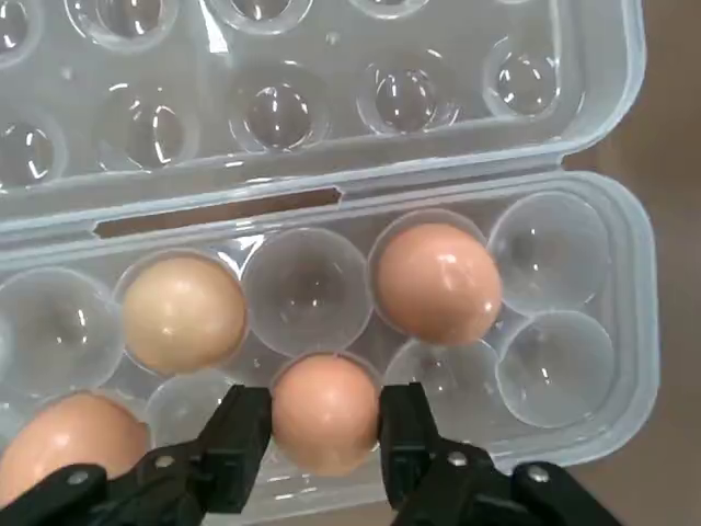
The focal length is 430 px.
Operator: teleop here, will the orange-brown egg at (183, 309) fit between the pads at 3 cm open? (yes/no)
Robot: no
Operator: Estimate how far from the lens the orange-brown egg at (183, 309) is.
Robot: 14.1 cm
